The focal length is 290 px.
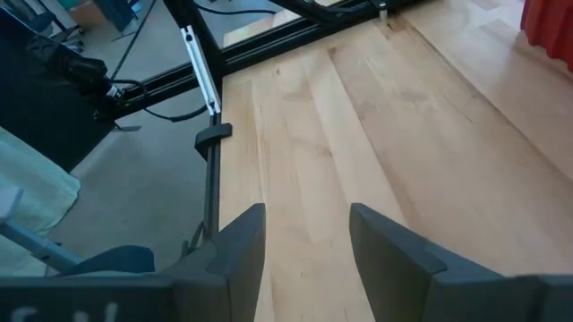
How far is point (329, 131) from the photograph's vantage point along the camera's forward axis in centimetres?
37.4

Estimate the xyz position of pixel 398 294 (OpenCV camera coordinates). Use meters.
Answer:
(0.029, 0.033, 0.072)

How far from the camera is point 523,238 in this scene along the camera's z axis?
23.1 cm

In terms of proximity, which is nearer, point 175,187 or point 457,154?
point 457,154

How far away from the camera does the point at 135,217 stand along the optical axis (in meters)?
1.62

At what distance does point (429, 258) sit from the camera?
6.5 cm

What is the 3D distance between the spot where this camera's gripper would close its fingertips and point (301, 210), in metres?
0.21

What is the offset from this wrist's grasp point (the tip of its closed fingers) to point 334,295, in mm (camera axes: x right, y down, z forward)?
(33, 97, 143)

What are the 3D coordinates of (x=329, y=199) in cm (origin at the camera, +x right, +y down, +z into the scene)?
(4.9, 4.0, 31.3)

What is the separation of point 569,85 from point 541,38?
7.7 cm

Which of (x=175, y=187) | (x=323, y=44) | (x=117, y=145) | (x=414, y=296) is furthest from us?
(x=117, y=145)

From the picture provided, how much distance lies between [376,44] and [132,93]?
478 millimetres

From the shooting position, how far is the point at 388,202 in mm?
289

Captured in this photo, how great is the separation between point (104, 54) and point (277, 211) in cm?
429.1

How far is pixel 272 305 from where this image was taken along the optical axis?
26.3cm

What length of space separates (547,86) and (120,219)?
185.7 centimetres

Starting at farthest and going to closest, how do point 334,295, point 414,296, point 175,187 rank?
1. point 175,187
2. point 334,295
3. point 414,296

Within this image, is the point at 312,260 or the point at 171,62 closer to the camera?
the point at 312,260

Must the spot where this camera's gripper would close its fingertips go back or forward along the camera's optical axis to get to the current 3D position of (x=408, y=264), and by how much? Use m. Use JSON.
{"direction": "back", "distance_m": 0.042}

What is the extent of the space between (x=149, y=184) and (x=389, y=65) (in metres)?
1.67

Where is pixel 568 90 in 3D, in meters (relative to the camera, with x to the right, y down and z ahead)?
(0.292, -0.074, 0.297)

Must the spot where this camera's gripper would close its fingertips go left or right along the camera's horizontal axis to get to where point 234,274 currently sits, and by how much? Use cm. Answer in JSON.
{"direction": "left", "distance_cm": 2.1}

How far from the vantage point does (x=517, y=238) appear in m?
0.23

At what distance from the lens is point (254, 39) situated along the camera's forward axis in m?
0.56

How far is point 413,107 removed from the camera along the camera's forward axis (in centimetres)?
35.3

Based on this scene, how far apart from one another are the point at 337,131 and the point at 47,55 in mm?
490

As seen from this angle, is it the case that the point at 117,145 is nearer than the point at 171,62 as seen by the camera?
Yes
